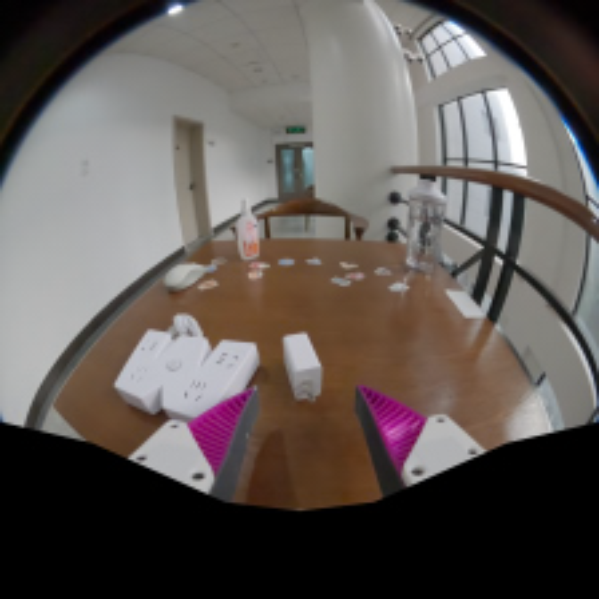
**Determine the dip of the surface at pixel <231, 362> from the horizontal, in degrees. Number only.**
2

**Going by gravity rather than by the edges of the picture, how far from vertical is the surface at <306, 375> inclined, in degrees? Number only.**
2

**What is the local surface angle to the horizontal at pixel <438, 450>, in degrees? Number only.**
28

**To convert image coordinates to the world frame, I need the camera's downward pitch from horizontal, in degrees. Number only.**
30

